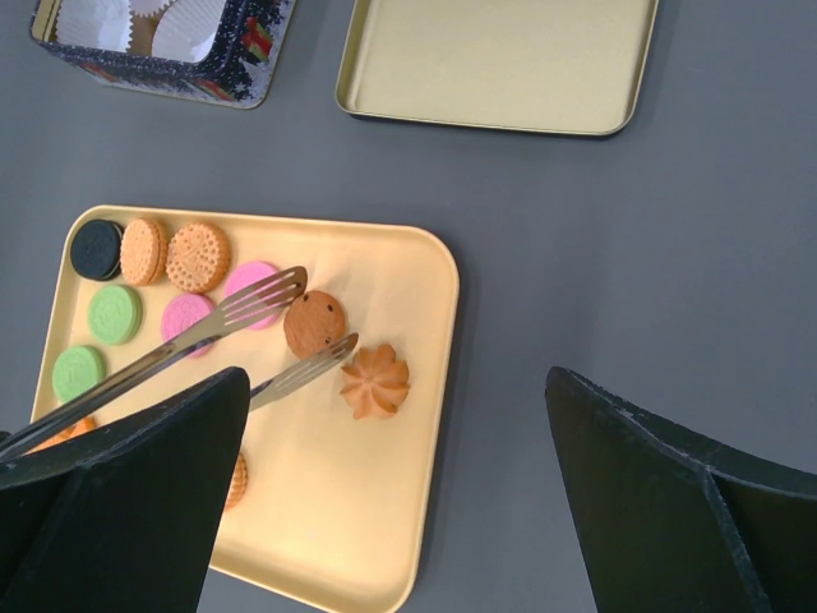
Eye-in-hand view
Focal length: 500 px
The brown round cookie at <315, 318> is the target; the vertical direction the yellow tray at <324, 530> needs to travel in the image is up.
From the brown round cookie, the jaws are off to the right as seen in the photo.
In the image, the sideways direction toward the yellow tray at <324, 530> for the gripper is left.
